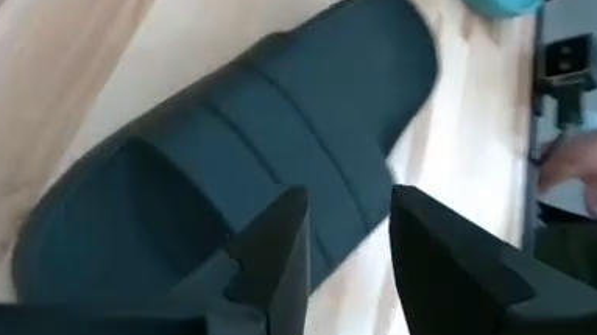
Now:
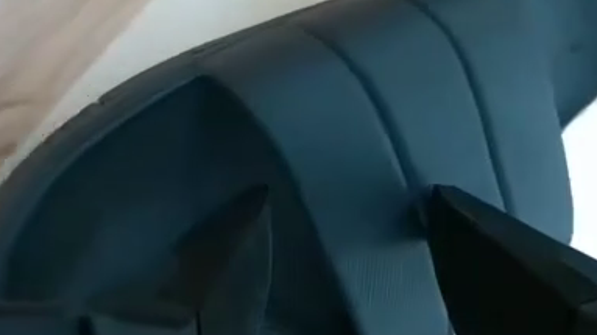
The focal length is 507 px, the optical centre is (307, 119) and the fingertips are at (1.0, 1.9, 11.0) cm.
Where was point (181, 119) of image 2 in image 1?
[125, 169]
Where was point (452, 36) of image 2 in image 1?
[284, 90]
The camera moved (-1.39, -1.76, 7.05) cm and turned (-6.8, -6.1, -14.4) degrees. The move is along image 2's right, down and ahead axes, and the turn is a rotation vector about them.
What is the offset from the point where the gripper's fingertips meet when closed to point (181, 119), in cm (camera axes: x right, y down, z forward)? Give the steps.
In image 1: (125, 169)
Lens distortion: small
With the camera's turn undone = (125, 169) rotated by (6.8, 6.1, 14.4) degrees = (184, 70)
Disparity in y = 70 - 119 = -49 px
Pixels from centre = 70 - 119 = -49 px
Depth = (focal length * move down - pixels from centre * move ahead) / disparity = (507 * (-1.76) - (-49) * 7.05) / (-49) = (-892.32 - (-345.45)) / (-49) = -546.87 / (-49) = 11.2 cm
Right of the camera = (x - centre x) * depth / focal length = (181 - 307) * 11.2 / 507 = -2.8 cm
Down from the camera = (y - centre y) * depth / focal length = (119 - 119) * 11.2 / 507 = 0.0 cm
From the fingertips = (right, down, depth) - fingertips = (-2.8, 0.0, 11.2) - (1.0, 1.9, 11.0) = (-3.8, -1.9, 0.2) cm
Is that point where the fingertips would close? maybe
